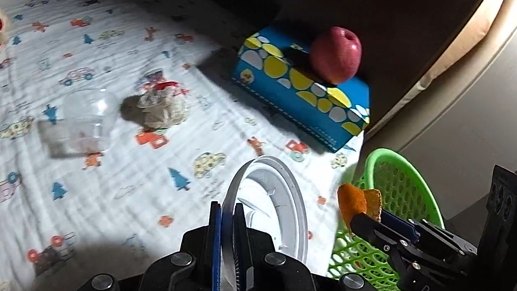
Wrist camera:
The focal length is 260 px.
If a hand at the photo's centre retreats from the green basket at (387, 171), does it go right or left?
Left.

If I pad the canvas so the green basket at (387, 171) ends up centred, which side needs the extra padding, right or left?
Right.

